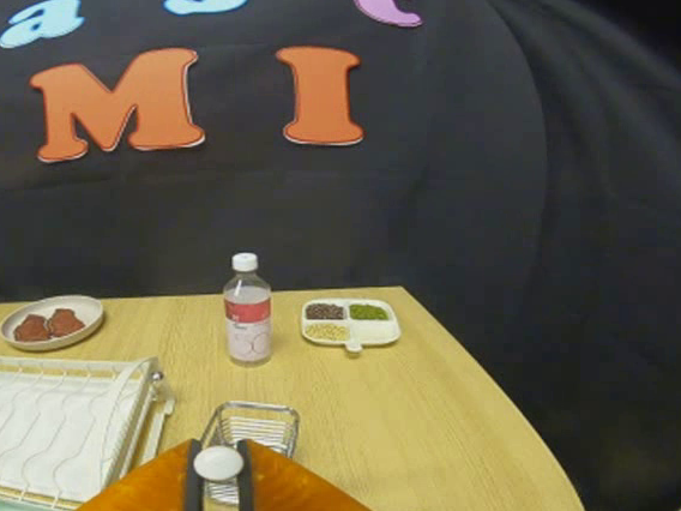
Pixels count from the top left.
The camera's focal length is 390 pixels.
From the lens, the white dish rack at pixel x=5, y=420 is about 0.293 meters away.
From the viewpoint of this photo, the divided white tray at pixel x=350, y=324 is 0.612 meters away.
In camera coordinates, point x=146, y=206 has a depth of 0.658 meters.
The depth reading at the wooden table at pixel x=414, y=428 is 0.410 meters.
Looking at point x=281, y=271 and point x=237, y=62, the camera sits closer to point x=237, y=62.
